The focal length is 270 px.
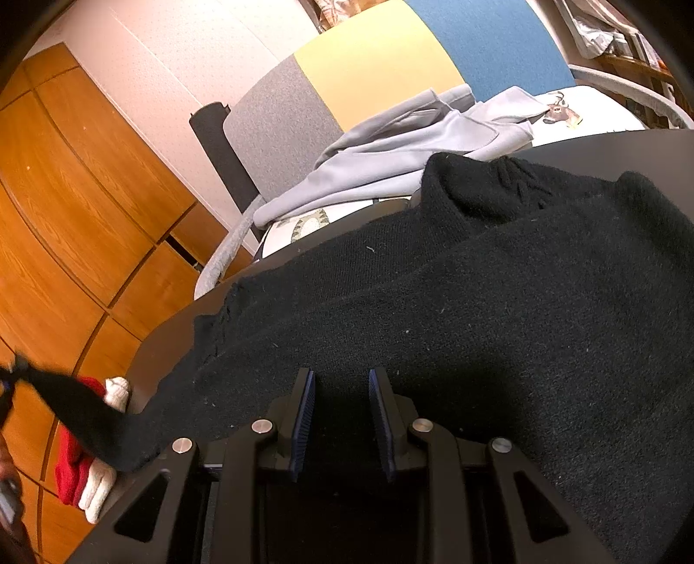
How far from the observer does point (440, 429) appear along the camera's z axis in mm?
72

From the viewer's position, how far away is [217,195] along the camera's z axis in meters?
1.191

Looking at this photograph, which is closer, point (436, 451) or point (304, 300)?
point (436, 451)

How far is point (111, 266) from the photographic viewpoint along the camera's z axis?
2.478ft

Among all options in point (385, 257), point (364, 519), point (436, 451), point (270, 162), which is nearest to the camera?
point (436, 451)

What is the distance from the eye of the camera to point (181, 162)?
1.045 m

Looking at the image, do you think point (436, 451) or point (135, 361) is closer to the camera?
point (436, 451)

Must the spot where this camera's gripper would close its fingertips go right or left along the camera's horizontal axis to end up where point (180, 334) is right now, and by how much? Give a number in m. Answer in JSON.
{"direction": "left", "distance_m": 0.289}

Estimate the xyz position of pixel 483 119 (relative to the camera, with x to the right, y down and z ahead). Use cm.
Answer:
(29.9, -38.1, 39.9)

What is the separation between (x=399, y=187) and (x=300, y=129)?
1.408 ft

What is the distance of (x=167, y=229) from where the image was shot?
1.021 metres

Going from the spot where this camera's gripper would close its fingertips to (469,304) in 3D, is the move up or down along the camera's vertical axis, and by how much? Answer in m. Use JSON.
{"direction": "up", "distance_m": 0.035}

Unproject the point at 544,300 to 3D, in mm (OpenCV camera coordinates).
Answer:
(87, -1, 89)

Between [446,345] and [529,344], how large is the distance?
0.036 metres

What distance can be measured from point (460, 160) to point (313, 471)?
213mm

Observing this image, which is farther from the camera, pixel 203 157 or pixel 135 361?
pixel 203 157

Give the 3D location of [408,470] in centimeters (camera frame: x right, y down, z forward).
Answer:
(1.9, 4.7, 6.1)

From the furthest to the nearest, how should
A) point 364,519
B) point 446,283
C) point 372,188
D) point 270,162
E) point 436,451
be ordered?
point 270,162, point 372,188, point 446,283, point 364,519, point 436,451

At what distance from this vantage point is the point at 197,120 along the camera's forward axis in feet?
2.535

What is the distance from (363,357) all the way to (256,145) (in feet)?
2.881

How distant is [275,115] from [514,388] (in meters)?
0.891

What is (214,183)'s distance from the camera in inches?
44.81

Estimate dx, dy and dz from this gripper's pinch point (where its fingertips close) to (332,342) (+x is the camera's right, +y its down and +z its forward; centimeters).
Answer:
(-0.5, -1.5, 0.9)

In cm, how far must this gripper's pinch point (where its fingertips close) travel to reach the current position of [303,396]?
3.5

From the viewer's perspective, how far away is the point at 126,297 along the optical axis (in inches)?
31.19

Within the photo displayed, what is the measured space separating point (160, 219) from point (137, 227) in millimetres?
136

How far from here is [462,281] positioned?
0.383 ft
